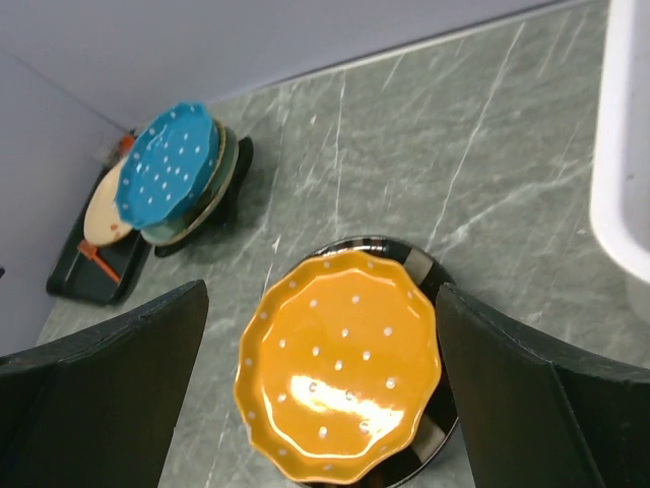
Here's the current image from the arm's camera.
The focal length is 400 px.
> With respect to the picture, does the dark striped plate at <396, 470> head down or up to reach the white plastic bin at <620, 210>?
Up
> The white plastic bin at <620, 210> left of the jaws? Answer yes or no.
No
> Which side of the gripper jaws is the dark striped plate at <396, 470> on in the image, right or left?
Right
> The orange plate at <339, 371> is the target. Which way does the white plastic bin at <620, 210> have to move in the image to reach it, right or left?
Left
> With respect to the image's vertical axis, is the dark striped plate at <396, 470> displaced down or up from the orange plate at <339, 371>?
Down
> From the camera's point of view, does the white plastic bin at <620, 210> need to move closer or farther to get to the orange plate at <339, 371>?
Farther
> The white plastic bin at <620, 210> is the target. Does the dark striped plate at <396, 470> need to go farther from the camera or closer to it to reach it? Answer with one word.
Closer
